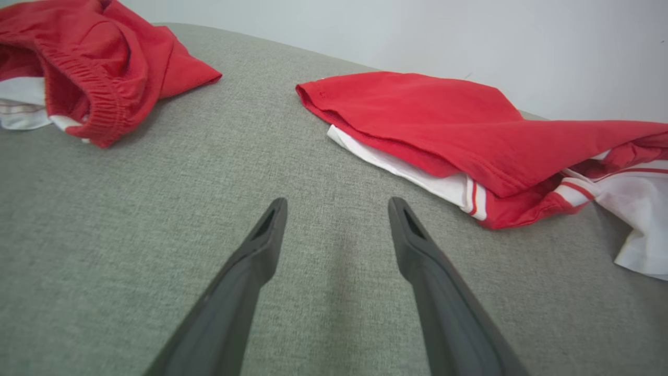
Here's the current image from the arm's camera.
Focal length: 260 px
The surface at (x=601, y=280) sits 0.176 metres from the camera.
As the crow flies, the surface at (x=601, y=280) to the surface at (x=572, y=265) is 0.027 metres.
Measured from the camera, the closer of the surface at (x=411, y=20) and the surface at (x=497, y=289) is the surface at (x=497, y=289).
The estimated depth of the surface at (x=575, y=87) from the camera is 0.576 metres.
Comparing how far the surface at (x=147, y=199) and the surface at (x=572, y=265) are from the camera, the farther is the surface at (x=572, y=265).
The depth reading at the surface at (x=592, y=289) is 0.169 metres.
